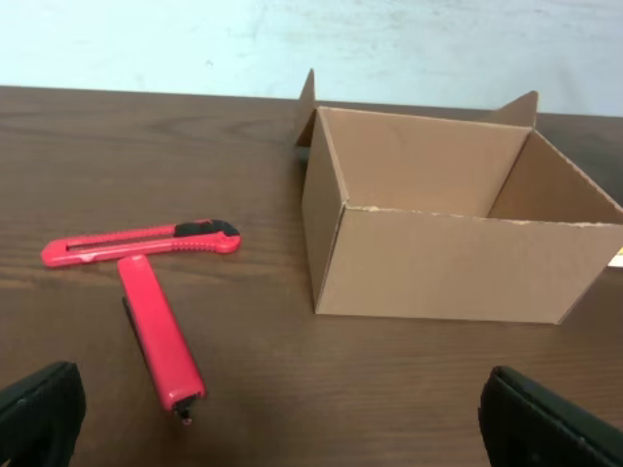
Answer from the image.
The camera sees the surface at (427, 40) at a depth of 607 mm.
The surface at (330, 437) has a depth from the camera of 244 mm.
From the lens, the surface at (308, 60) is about 591 mm away.
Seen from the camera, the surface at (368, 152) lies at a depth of 382 mm.
